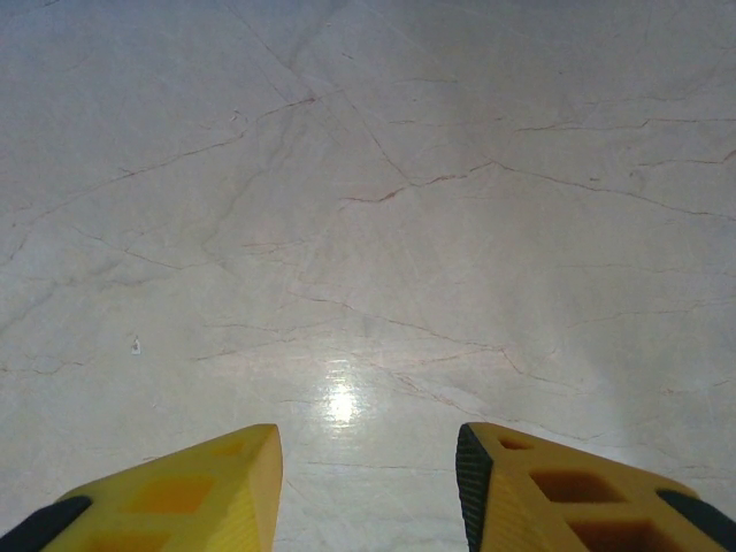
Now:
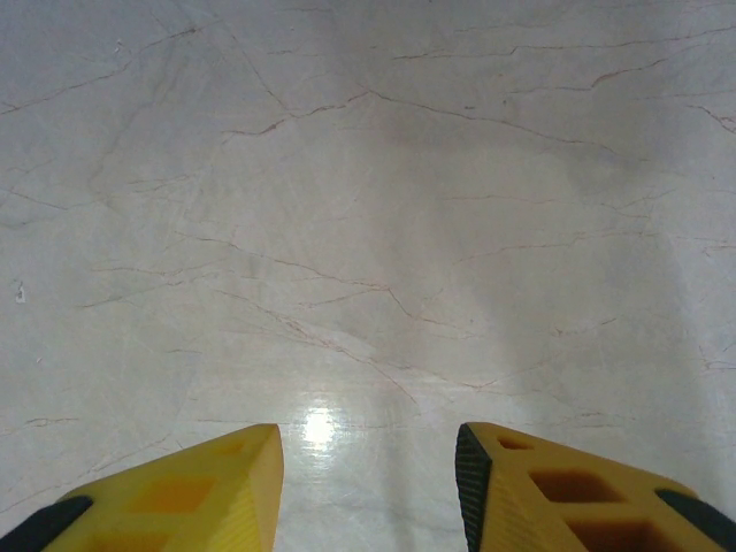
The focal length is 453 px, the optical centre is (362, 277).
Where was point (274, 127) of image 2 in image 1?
[393, 195]
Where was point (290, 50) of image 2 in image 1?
[412, 120]
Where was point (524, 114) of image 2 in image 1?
[651, 186]
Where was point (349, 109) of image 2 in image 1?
[470, 179]
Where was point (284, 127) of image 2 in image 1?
[403, 195]
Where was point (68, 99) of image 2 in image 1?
[183, 165]
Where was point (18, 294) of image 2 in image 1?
[134, 346]
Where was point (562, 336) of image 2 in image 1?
[673, 395]
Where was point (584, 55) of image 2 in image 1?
[720, 128]
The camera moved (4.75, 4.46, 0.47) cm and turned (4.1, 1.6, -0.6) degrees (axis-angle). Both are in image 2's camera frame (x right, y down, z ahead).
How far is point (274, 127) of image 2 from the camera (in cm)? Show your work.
Match in image 1: (393, 195)
Lens distortion: small
With the camera's turn undone = (393, 195) rotated by (-4.1, -1.6, 0.6) degrees = (381, 228)
Shift in x = 381 − 274 = 107 px
Pixels from centre = 381 − 362 = 19 px
Depth = (focal length × move right − pixels from centre × move ahead) / shift = (453 × 4.75 − 19 × 0.47) / 107 = (2151.75 − 8.93) / 107 = 2142.82 / 107 = 20.0 cm
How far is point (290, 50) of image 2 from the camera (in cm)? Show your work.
Match in image 1: (412, 120)
Lens distortion: small
With the camera's turn undone = (412, 120) rotated by (-4.1, -1.6, 0.6) degrees = (400, 156)
Shift in x = 400 − 290 = 110 px
Pixels from centre = 400 − 362 = 38 px
Depth = (focal length × move right − pixels from centre × move ahead) / shift = (453 × 4.75 − 38 × 0.47) / 110 = (2151.75 − 17.86) / 110 = 2133.89 / 110 = 19.4 cm
